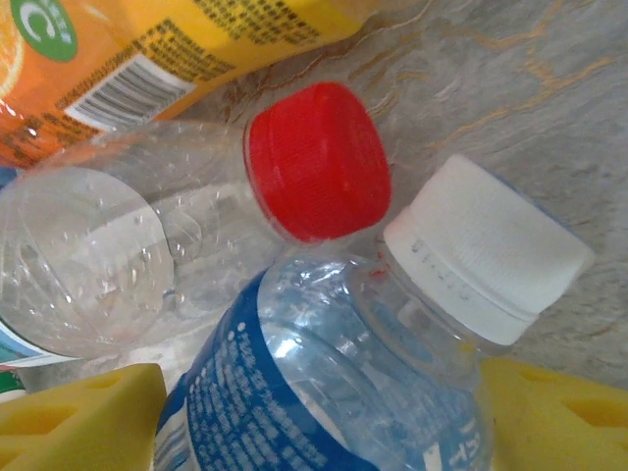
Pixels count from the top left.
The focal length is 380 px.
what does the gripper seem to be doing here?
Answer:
It seems to be grasping or about to grasp a clear plastic bottle.
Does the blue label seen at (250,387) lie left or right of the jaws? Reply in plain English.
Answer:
For the blue label seen at (250,387), it's left.
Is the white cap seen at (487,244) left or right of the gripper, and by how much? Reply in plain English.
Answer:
From here, 2.5 cm to the right.
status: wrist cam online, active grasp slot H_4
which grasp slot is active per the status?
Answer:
Slot H_4
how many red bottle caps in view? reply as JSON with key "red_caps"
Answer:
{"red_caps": 1}
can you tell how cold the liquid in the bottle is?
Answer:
No, the temperature can't be told from a photo.
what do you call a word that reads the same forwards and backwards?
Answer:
It's called a palindrome, like "level".
